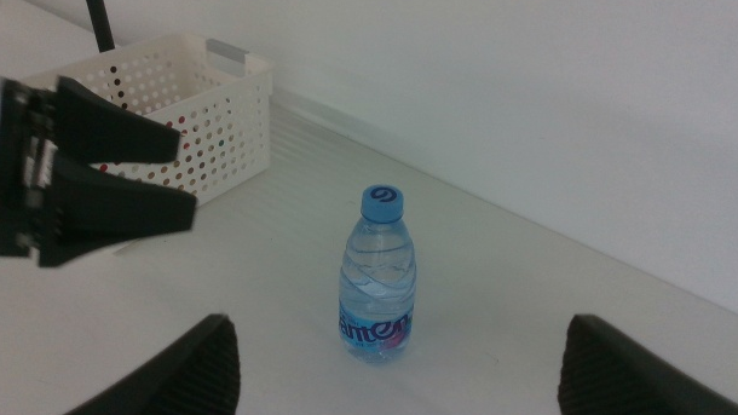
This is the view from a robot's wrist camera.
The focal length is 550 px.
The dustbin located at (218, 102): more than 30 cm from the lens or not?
yes

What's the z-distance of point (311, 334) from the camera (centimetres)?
approximately 51.2 cm

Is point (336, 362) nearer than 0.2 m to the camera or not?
no

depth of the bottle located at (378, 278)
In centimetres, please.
approximately 41.7 cm

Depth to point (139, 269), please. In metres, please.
approximately 0.578 m

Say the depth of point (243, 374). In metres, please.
approximately 0.475 m

